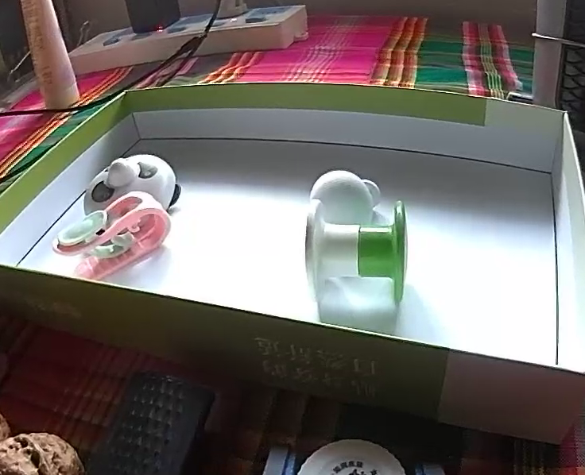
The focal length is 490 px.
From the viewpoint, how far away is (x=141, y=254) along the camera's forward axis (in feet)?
0.66

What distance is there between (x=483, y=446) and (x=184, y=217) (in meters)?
0.16

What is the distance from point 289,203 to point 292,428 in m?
0.11

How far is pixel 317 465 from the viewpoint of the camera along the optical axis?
0.344 ft

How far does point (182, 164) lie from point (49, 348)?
4.84 inches

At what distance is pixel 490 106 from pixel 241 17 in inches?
12.15

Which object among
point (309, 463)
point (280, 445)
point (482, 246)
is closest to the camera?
point (309, 463)

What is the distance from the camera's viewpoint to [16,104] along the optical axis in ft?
1.54

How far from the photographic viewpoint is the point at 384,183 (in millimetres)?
217

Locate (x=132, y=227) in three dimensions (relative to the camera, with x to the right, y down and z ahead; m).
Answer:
(-0.066, -0.006, 0.194)

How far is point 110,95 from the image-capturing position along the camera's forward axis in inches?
15.13

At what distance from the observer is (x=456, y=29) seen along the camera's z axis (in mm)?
430

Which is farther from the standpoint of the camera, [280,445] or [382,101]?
[382,101]

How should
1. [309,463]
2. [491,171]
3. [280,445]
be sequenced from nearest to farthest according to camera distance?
[309,463] < [280,445] < [491,171]

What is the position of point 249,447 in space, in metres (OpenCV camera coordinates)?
(-0.013, 0.059, 0.129)

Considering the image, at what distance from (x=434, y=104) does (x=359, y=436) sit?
155 mm

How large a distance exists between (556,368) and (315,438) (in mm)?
69

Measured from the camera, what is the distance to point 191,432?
11.3 cm

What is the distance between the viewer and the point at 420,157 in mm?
230

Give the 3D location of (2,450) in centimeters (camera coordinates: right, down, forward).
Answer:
(-8.3, 5.3, 10.9)

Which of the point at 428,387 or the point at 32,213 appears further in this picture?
the point at 32,213

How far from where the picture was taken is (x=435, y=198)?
20.4cm

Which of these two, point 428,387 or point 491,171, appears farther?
point 491,171
